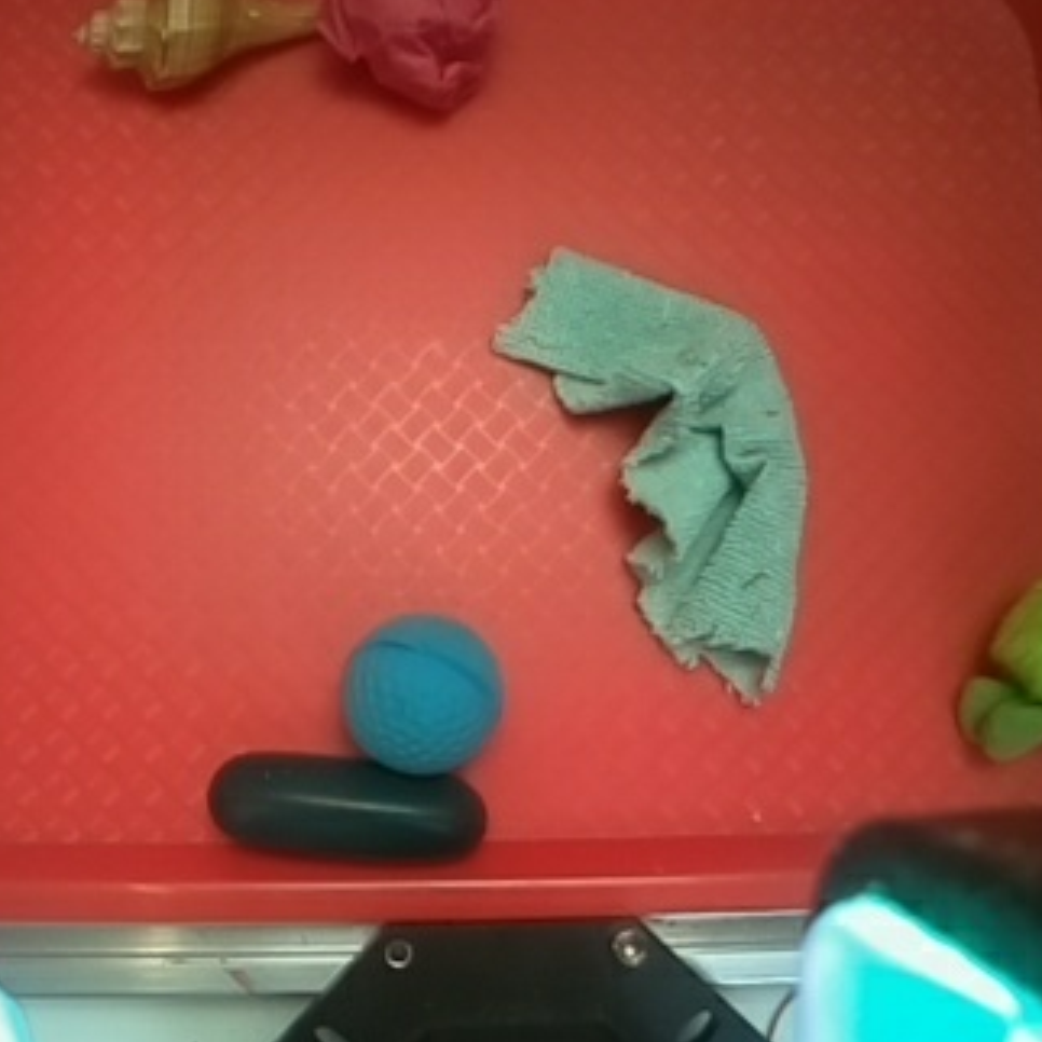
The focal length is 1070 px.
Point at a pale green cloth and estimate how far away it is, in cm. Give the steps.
Position in the image: (697, 474)
Opposite edges: (581, 252), (788, 630)
Apparent size = √((788 - 581)² + (630 - 252)²) = 431 px
Physical size ≈ 11.8 cm
Distance = focal length × physical size / apparent size = 1070 × 11.8 / 431 = 29.3 cm
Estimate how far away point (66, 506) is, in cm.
29.3
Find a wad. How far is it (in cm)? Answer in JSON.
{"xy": [419, 11], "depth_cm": 27.6}
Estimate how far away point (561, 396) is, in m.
0.293
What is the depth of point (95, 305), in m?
0.299
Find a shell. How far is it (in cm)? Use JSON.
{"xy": [182, 30], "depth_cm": 28.3}
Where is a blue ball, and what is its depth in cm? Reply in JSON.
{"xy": [419, 697], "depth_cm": 26.5}
